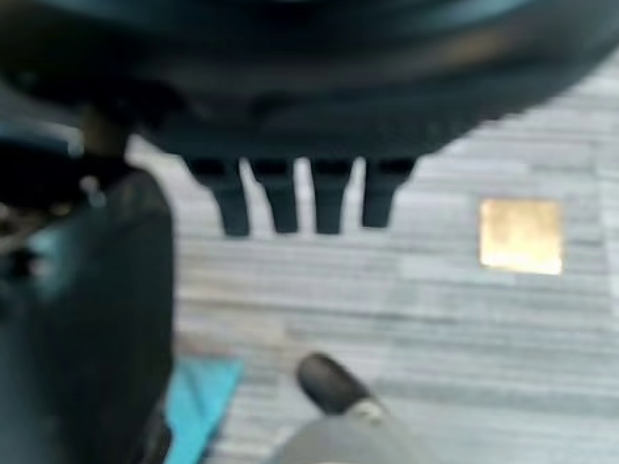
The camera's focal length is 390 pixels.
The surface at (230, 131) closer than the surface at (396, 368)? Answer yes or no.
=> yes
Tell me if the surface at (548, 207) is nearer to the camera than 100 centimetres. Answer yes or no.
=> yes
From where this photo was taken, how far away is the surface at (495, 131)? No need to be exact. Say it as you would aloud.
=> sixty-three centimetres
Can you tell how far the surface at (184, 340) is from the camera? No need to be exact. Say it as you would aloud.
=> sixty centimetres
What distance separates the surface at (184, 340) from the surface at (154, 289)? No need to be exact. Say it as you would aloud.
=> fifty-four centimetres
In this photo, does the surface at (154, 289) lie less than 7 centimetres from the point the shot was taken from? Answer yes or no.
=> no
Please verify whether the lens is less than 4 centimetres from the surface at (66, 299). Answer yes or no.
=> no
